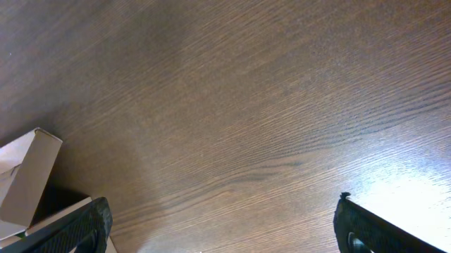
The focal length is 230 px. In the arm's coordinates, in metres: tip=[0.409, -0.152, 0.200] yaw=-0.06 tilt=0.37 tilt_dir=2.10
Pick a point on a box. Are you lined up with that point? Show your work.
Box: pixel (29, 154)
Going straight down, the gripper lands at: (257, 133)
Offset right in the image ≈ -0.304 m
Offset up in the image ≈ -0.031 m
Image right, in the arm's axes = (cos(yaw), sin(yaw)) = (cos(-0.06), sin(-0.06)) = (0.998, -0.060)
Image up, in the arm's axes = (-sin(yaw), cos(yaw)) = (0.060, 0.998)
Move = offset right × image right + offset up × image up = -0.304 × (0.998, -0.060) + (-0.031) × (0.060, 0.998) = (-0.305, -0.013) m
New position = tip + move = (0.409, -0.152) + (-0.305, -0.013) = (0.104, -0.165) m
Length of the move = √((-0.305)² + (-0.013)²) = 0.305 m
Lined up (within 0.02 m)? 0.305 ≥ 0.02, so no
